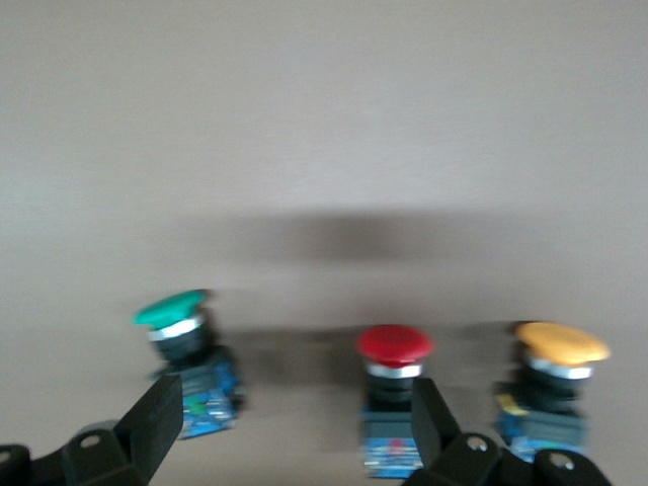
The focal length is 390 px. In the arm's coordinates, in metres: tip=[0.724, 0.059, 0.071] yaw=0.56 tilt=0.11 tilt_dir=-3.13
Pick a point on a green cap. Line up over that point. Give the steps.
Green cap: pixel (176, 308)
Where the gripper would land: (319, 336)
Offset right in the picture ≈ -0.077 m
Offset up in the picture ≈ 0.022 m
Picture right, in the arm's axes = (cos(yaw), sin(yaw)) = (cos(0.56), sin(0.56)) = (0.847, 0.531)
Picture up, in the arm's axes = (-sin(yaw), cos(yaw)) = (-0.531, 0.847)
Move = offset right · picture right + offset up · picture up = -0.077 · (0.847, 0.531) + 0.022 · (-0.531, 0.847) = (-0.077, -0.022) m
Target = tip + move = (0.724, 0.059) + (-0.077, -0.022) = (0.647, 0.037) m
Length of the move = √((-0.077)² + (-0.022)²) = 0.080 m
Lined up to begin with (within 0.02 m)? 0.080 ≥ 0.02, so no
